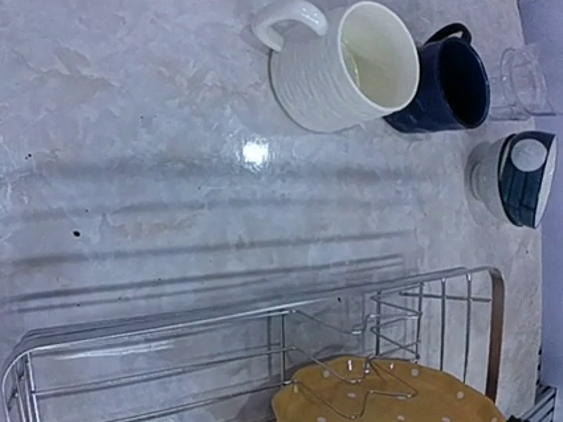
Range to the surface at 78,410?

29.4 centimetres.

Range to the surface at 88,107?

30.5 centimetres.

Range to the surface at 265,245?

38.5 centimetres.

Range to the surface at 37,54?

28.4 centimetres.

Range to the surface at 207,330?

35.4 centimetres.

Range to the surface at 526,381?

65.9 centimetres.

